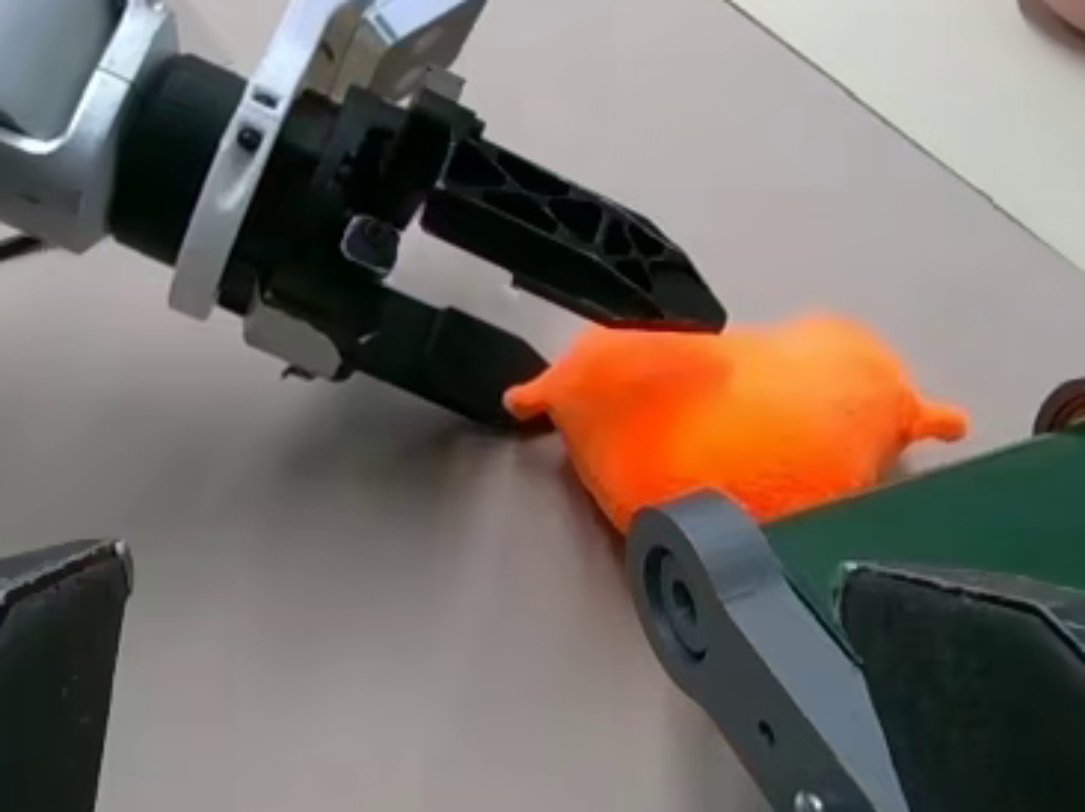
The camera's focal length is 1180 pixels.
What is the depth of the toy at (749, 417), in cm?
29.0
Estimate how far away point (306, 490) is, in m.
0.315
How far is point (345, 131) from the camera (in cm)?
25.8
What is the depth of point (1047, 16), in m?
0.502
